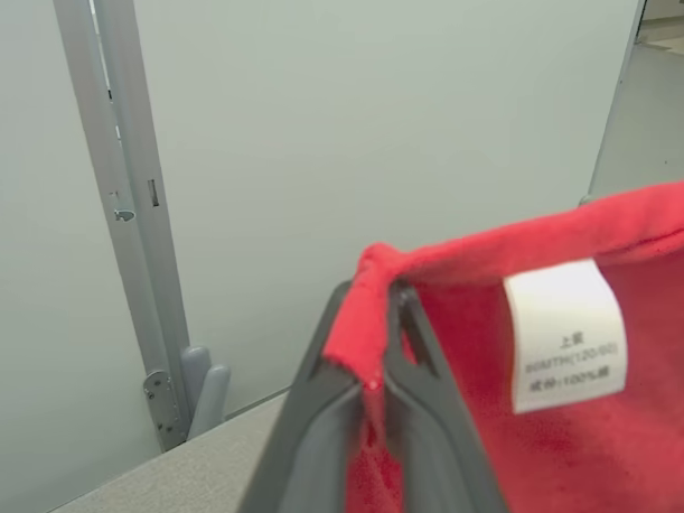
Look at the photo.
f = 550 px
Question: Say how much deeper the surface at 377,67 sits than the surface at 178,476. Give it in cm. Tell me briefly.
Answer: About 31.9 cm further away.

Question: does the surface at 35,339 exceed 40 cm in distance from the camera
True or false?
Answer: True

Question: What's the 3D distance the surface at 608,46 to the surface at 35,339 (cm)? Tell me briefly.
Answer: Roughly 111.7 cm in a straight line.

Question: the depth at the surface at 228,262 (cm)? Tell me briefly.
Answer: Looks like 77.2 cm.

